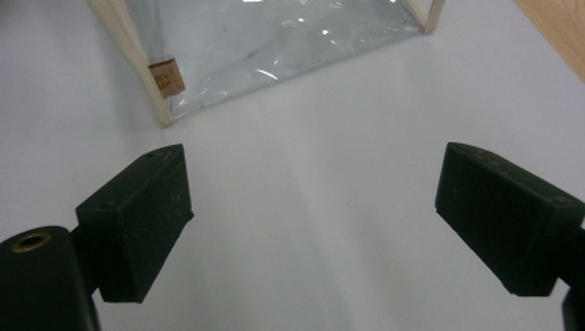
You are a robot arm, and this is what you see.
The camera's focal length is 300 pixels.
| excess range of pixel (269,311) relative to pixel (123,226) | 13.4 centimetres |
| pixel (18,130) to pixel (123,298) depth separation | 16.4 centimetres |
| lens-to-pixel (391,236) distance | 21.4 centimetres |
